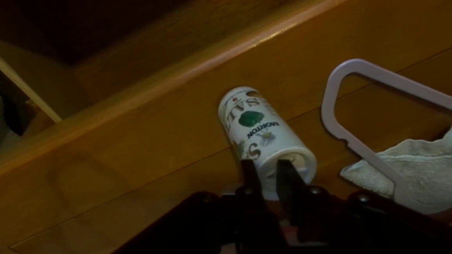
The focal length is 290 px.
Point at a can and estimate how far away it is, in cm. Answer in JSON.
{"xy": [264, 139], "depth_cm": 17.2}
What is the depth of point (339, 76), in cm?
23.8
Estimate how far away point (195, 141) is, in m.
0.27
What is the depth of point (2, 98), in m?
1.12
